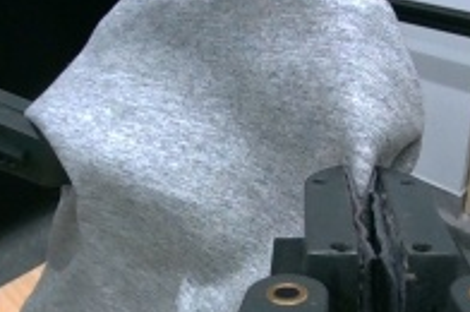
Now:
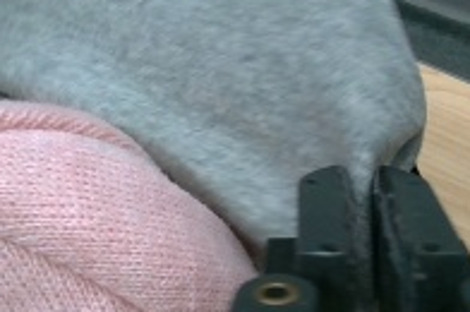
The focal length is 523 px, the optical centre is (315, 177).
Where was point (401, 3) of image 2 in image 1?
hidden
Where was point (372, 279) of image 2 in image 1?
on the gripper
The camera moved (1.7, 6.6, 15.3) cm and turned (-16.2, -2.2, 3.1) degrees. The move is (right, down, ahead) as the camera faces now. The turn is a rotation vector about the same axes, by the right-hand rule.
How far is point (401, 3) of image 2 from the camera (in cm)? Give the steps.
Same point in image 1: hidden, so can't triangulate
Depth: about 149.9 cm
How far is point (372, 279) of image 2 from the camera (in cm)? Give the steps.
Same point in image 1: it moves with the camera, so can't triangulate
Depth: about 9.7 cm
